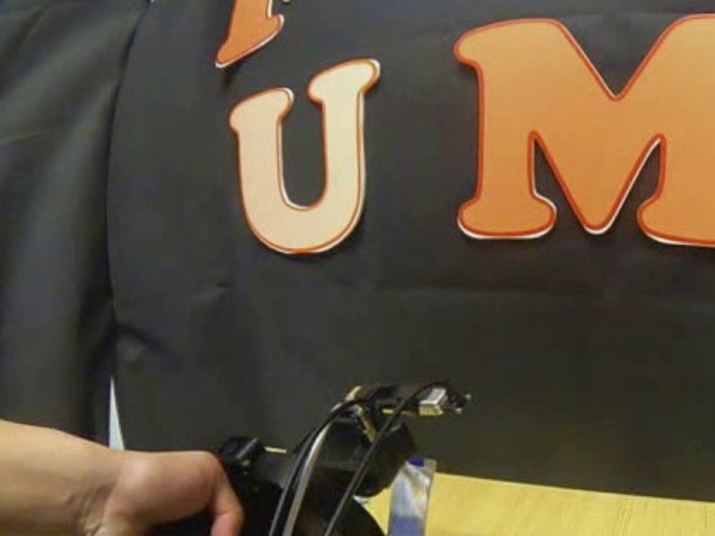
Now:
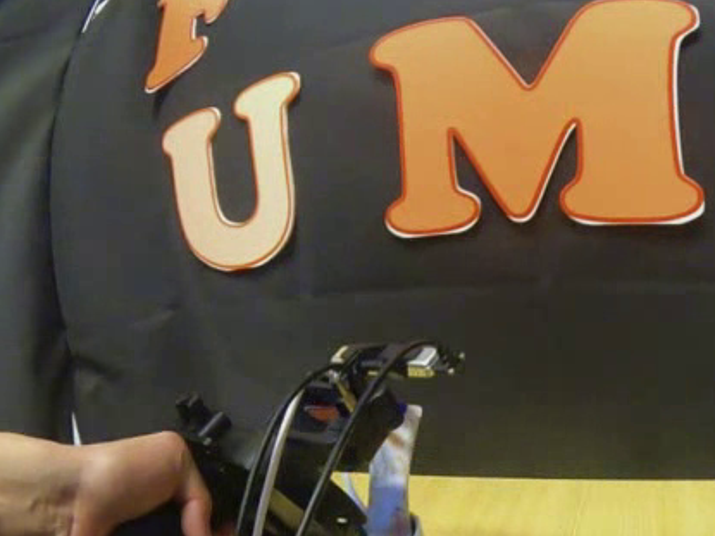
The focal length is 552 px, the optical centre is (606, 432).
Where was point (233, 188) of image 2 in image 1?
[301, 172]
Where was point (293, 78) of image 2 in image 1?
[373, 65]
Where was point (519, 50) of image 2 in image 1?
[608, 59]
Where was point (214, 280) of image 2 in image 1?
[273, 261]
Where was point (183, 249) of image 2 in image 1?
[243, 227]
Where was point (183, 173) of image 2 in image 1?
[249, 151]
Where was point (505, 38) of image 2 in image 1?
[595, 46]
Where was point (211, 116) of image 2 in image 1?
[282, 96]
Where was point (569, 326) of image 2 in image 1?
[633, 342]
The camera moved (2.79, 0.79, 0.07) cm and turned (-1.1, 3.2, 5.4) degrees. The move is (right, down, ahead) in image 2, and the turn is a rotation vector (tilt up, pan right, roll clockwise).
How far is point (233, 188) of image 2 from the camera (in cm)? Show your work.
In image 1: (301, 172)
Lens distortion: too large to triangulate
Depth ≈ 55.9 cm
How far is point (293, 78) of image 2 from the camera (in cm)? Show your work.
In image 1: (373, 65)
Lens distortion: too large to triangulate
Depth ≈ 47.9 cm
